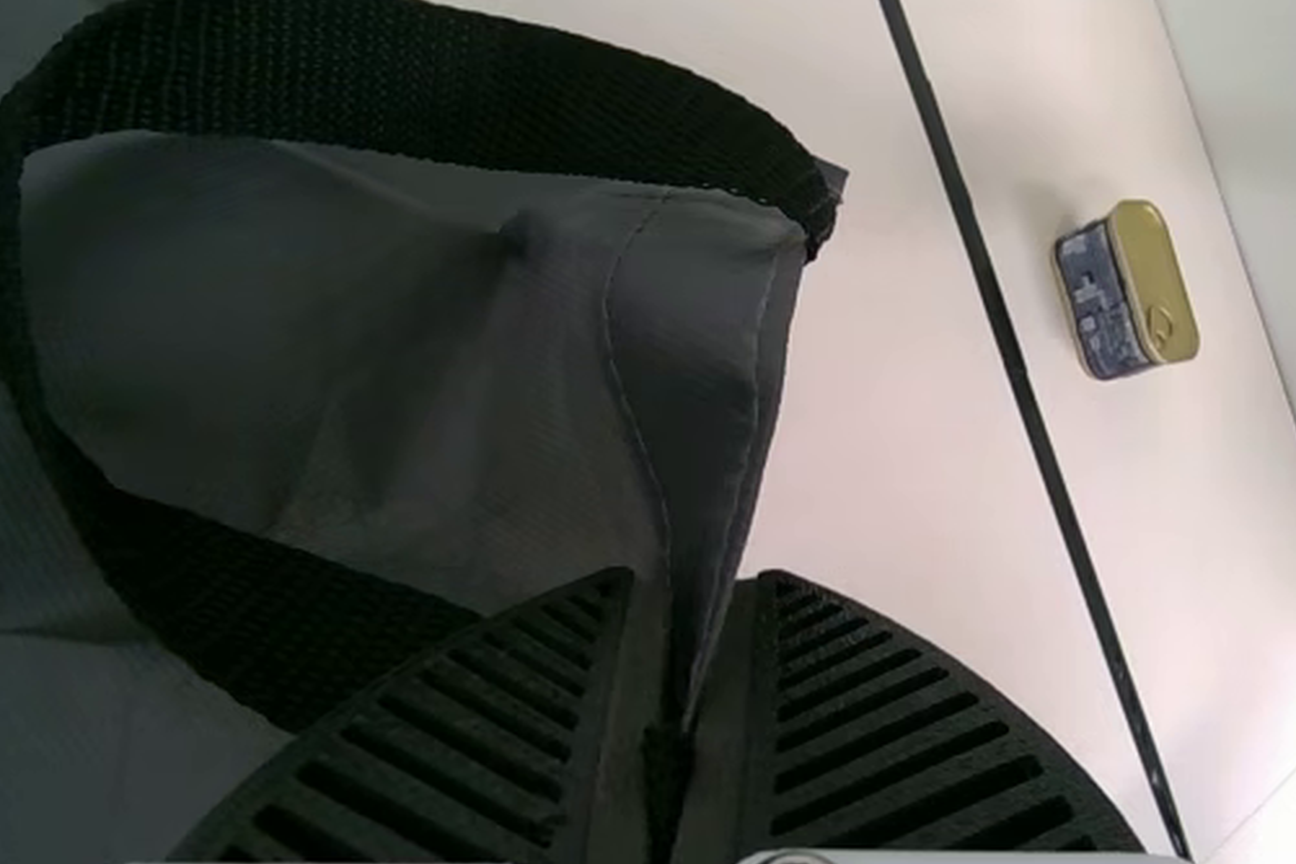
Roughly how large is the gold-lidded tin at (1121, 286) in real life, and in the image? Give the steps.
True size: about 9.0 cm
Opposite edges: (1102, 221), (1147, 369)
Size in the image = sqrt((1147 - 1102)^2 + (369 - 221)^2) = 155 px
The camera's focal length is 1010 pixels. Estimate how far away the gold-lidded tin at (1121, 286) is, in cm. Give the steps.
Distance = focal length * true size / size in the image = 1010 * 9.0 / 155 = 58.6 cm
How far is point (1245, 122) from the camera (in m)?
0.743
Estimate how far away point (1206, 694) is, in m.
0.631
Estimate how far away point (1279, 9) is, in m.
0.708
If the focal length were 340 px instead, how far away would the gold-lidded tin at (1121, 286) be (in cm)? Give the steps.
Distance = focal length * true size / size in the image = 340 * 9.0 / 155 = 19.7 cm
